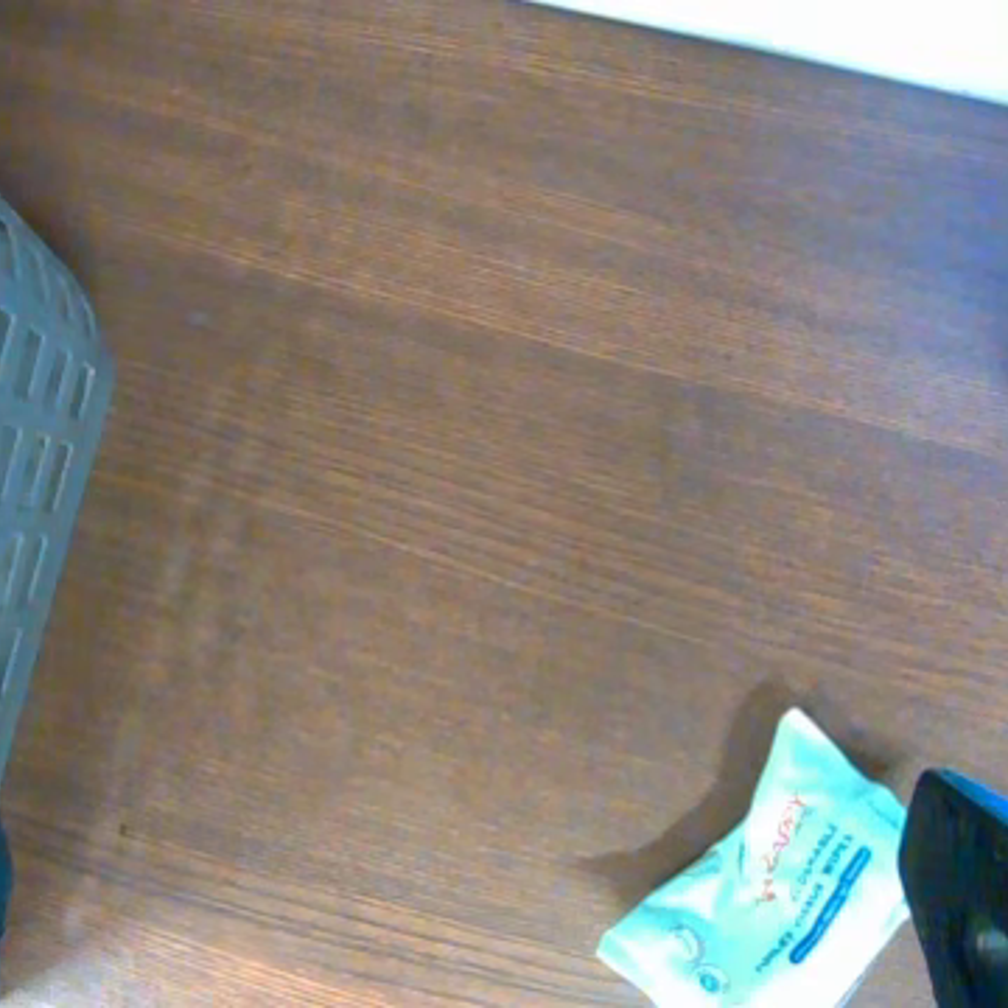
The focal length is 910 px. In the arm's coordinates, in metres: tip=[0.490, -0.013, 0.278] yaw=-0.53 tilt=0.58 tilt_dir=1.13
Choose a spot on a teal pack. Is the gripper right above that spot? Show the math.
Teal pack: at (768, 925)
Spot straight below the gripper: (497, 671)
Gap right in the picture ≈ 0.102 m
Gap up in the picture ≈ -0.092 m
Picture right, in the arm's axes = (cos(yaw), sin(yaw)) = (cos(-0.53), sin(-0.53)) = (0.863, -0.506)
Picture up, in the arm's axes = (-sin(yaw), cos(yaw)) = (0.506, 0.863)
Move = gap right × picture right + gap up × picture up = 0.102 × (0.863, -0.506) + (-0.092) × (0.506, 0.863) = (0.041, -0.131) m
New position = tip + move = (0.490, -0.013) + (0.041, -0.131) = (0.531, -0.144) m
Distance to move = √(0.041² + (-0.131)²) = 0.137 m
Lined up (within 0.02 m)? 0.137 ≥ 0.02, so no
